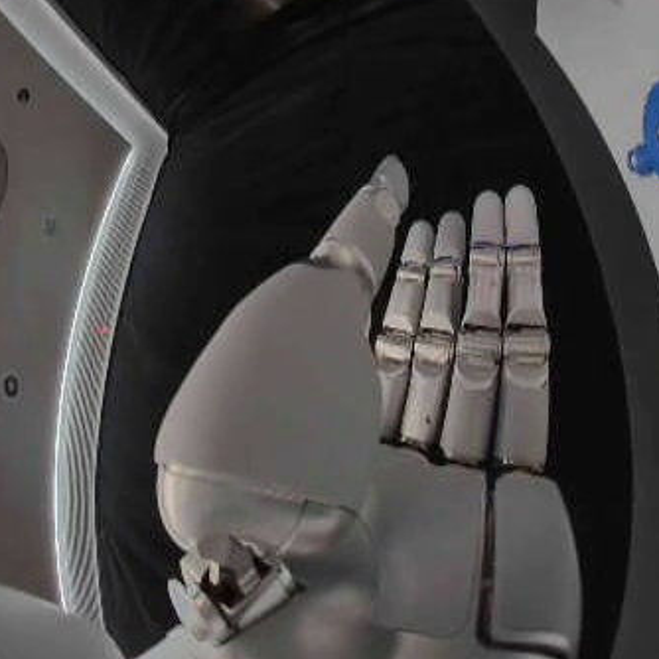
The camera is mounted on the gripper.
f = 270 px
Prompt: What's the z-distance of the spot at 223,141 from the camera?
Response: 113.3 cm

Prompt: Which is at less depth: the spot at 421,26 or the spot at 168,204?
Response: the spot at 421,26

Prompt: Determine whether the spot at 156,300 is located at a distance greater than 200 cm from the camera. Return a boolean.
Response: false

Prompt: Along the viewing direction, how far away is the spot at 581,344?
Response: 42.2 cm

Prompt: How far does the spot at 421,26 sit from the spot at 131,369?
Response: 179.5 cm

